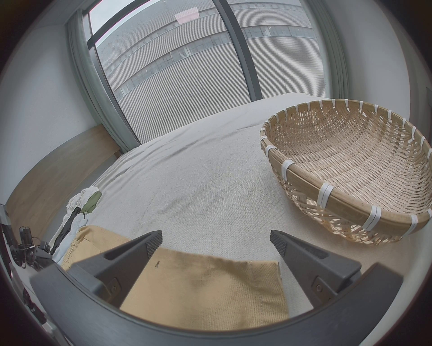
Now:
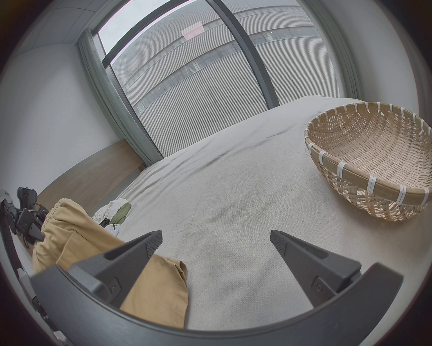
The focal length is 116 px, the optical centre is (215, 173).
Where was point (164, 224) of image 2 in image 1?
[124, 213]
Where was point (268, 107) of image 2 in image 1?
[251, 100]
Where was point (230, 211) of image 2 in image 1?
[180, 203]
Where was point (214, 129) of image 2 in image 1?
[194, 118]
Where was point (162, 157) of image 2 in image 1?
[139, 143]
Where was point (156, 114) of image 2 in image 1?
[135, 99]
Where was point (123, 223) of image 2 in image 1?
[92, 212]
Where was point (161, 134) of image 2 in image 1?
[139, 119]
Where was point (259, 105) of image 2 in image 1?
[243, 97]
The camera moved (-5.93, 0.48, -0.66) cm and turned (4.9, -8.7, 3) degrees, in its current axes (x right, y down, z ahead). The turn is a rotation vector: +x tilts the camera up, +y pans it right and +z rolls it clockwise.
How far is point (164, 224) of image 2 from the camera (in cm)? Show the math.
In image 1: (124, 213)
Lens distortion: too large to triangulate
Depth ≈ 27.5 cm
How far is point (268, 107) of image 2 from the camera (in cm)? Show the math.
In image 1: (251, 100)
Lens distortion: too large to triangulate
Depth ≈ 99.2 cm
